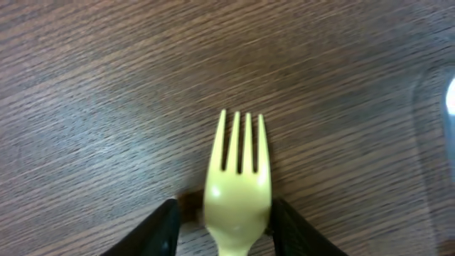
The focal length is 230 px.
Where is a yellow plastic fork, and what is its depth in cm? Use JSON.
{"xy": [237, 194], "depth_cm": 9.3}
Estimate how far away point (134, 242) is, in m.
0.061
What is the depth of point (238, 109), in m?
0.102
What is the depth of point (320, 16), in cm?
9.9
